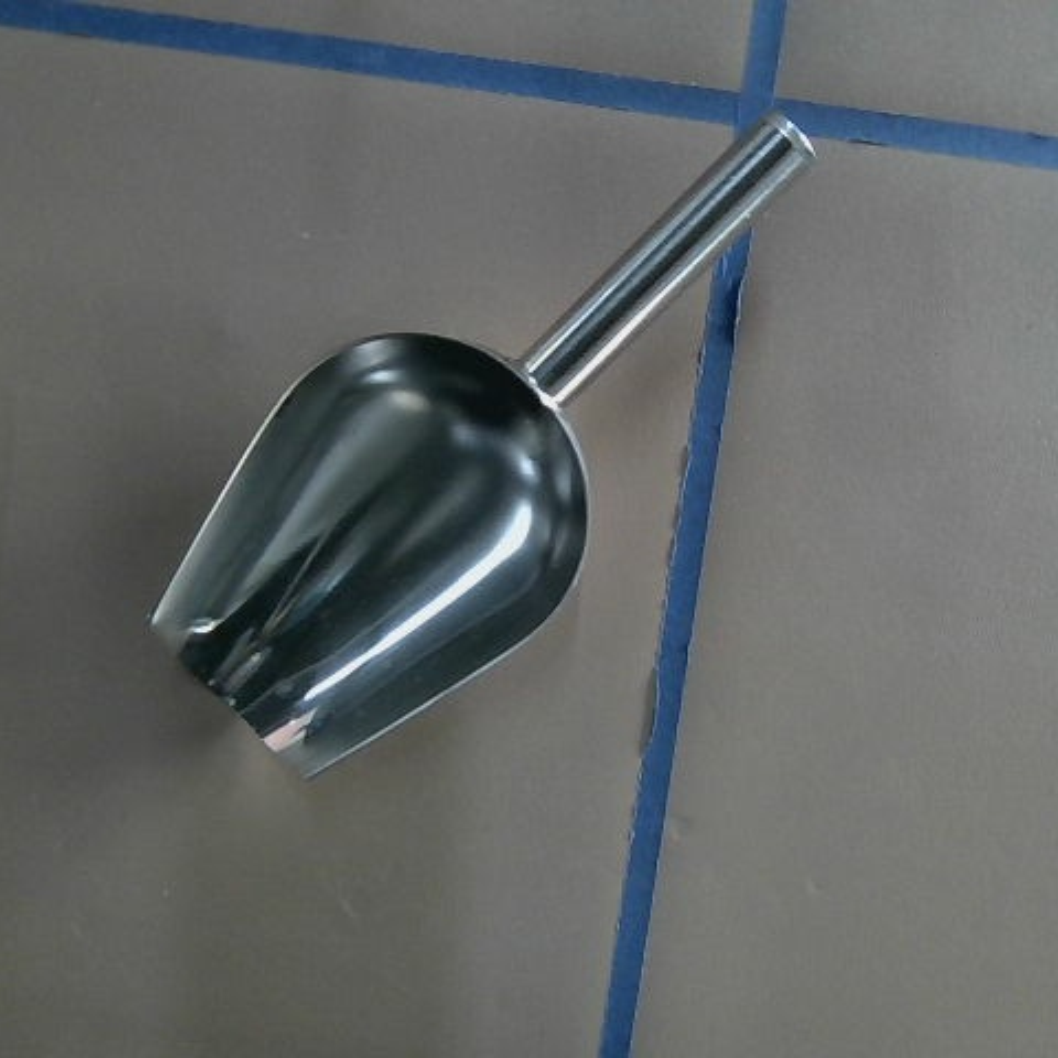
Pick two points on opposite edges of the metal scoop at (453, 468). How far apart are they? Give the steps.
Physical span ≈ 23.8 cm
Opposite edges: (224, 698), (794, 127)
Span in the image = √((794 - 224)² + (698 - 127)²) = 807 px
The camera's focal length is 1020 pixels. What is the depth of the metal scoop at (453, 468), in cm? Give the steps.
Depth = focal length × physical span / span in the image = 1020 × 23.8 / 807 = 30.1 cm
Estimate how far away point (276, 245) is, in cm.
32.0
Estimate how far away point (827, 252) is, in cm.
31.9
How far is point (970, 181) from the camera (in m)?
0.317
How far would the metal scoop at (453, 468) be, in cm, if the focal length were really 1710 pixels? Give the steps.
Depth = focal length × physical span / span in the image = 1710 × 23.8 / 807 = 50.4 cm
